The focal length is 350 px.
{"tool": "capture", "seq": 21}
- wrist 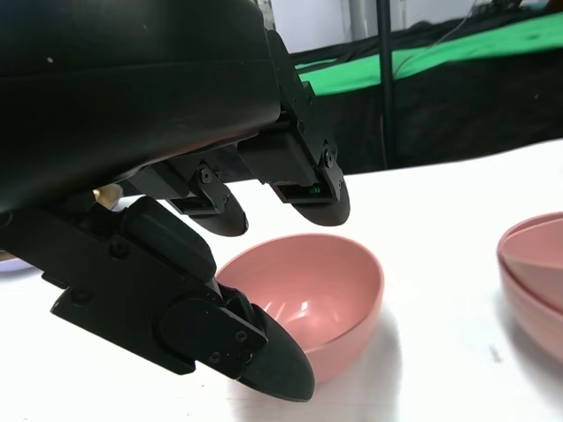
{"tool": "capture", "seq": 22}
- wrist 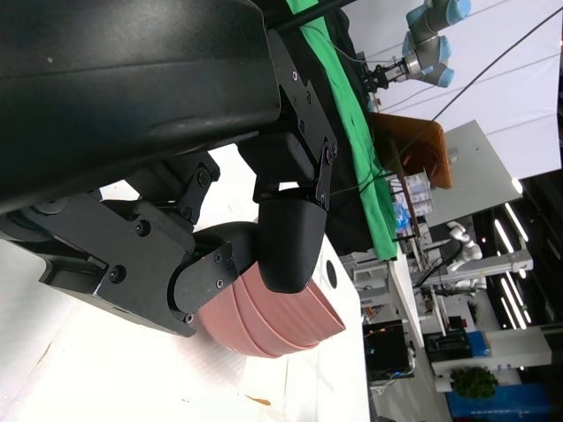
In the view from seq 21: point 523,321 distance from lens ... 18.7 cm
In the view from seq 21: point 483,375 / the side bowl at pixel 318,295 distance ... 11.6 cm
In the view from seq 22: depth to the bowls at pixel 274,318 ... 24.9 cm
